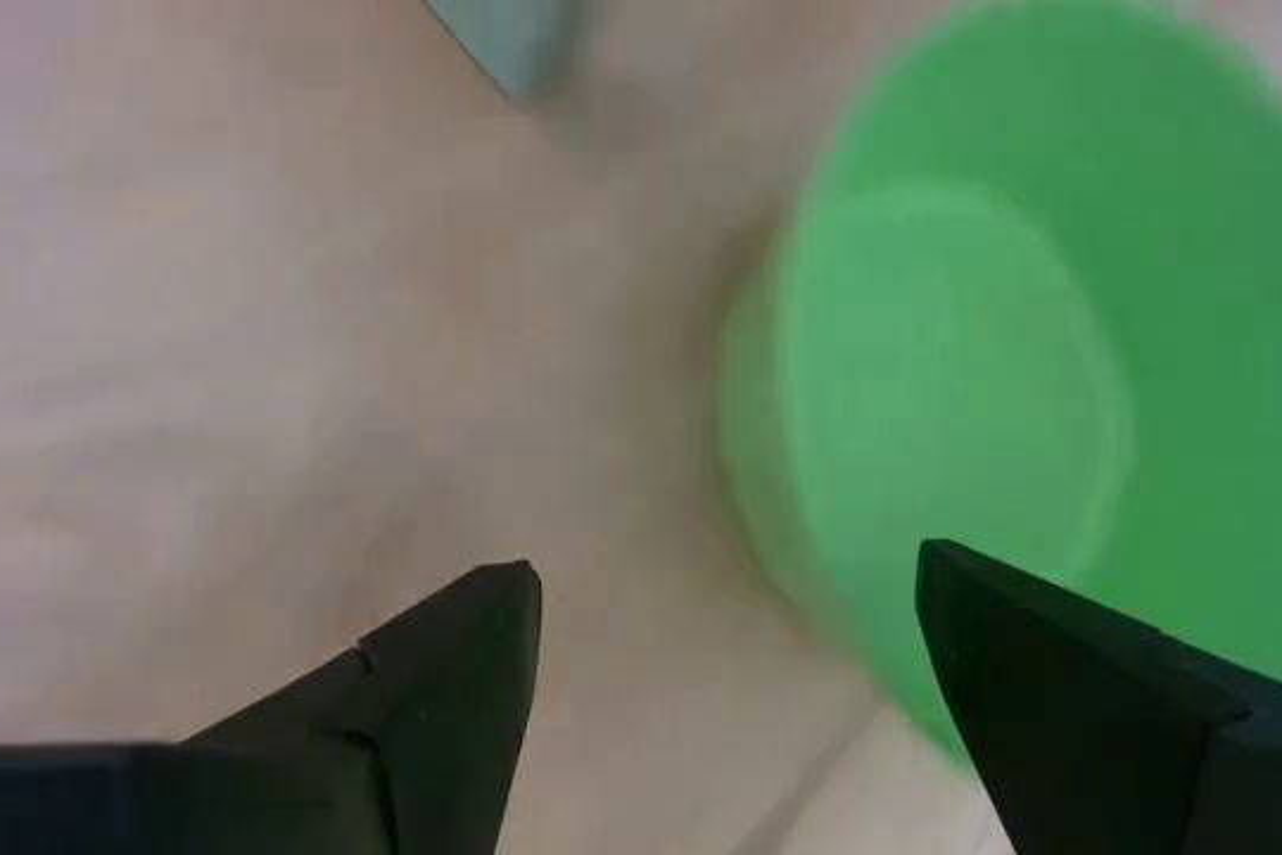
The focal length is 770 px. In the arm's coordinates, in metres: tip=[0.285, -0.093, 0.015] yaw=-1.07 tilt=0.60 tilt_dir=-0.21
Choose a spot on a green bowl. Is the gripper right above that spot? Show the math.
Green bowl: pixel (1060, 347)
Spot straight below the gripper: (645, 557)
Offset right in the picture ≈ 0.083 m
Offset up in the picture ≈ 0.040 m
Picture right, in the arm's axes = (cos(yaw), sin(yaw)) = (cos(-1.07), sin(-1.07)) = (0.480, -0.877)
Picture up, in the arm's axes = (-sin(yaw), cos(yaw)) = (0.877, 0.480)
Move = offset right × picture right + offset up × picture up = 0.083 × (0.480, -0.877) + 0.040 × (0.877, 0.480) = (0.075, -0.054) m
Goal = tip + move = (0.285, -0.093) + (0.075, -0.054) = (0.360, -0.147) m
Length of the move = √(0.075² + (-0.054)²) = 0.092 m
Lined up (within 0.02 m)? 0.092 ≥ 0.02, so no
